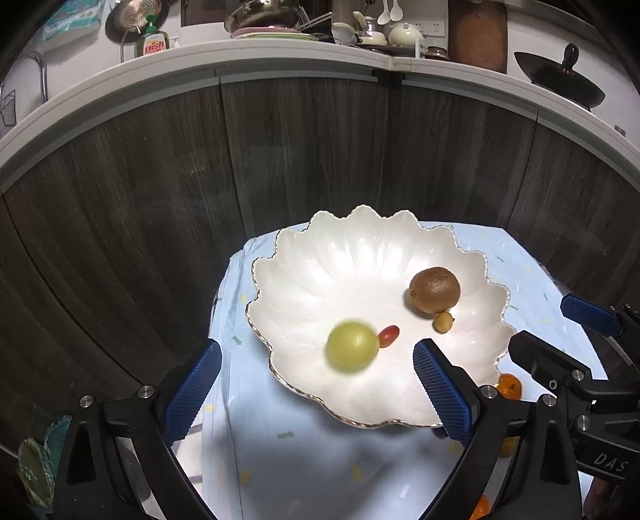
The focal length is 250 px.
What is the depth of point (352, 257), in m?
0.333
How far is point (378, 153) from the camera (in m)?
0.609
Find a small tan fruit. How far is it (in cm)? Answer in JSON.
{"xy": [444, 322], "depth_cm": 24.8}
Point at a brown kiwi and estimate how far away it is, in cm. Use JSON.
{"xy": [435, 290], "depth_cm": 25.1}
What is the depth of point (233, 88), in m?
0.295
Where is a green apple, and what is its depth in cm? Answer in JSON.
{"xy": [352, 346], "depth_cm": 20.6}
